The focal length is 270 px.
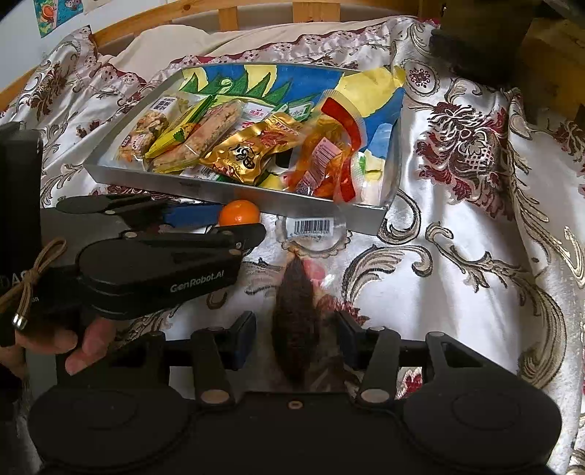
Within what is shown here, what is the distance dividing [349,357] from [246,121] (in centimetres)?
28.6

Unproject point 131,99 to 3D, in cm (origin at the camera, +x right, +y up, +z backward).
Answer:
(-32.4, 30.3, -40.5)

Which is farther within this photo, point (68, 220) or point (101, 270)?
point (68, 220)

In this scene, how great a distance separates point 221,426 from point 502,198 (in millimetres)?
280

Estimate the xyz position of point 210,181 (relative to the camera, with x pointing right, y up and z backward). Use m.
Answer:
(-0.071, 0.059, -0.215)

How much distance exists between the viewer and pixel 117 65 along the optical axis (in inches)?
17.30

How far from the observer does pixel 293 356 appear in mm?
156

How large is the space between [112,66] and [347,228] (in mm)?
669

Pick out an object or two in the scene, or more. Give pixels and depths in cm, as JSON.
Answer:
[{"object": "dark brown snack", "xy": [296, 329], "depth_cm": 16.4}, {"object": "orange", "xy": [240, 214], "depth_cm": 21.0}, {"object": "tray", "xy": [190, 188], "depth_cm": 23.4}]

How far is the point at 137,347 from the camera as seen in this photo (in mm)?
76

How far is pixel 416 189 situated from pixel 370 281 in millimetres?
121

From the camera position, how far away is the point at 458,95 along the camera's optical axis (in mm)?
288

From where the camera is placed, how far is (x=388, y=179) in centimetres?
22.6

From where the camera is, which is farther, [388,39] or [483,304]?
[388,39]

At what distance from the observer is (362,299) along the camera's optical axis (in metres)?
0.170

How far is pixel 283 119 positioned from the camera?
0.858 ft

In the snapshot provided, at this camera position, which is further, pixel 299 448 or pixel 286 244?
pixel 286 244

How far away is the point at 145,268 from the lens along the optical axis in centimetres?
10.5
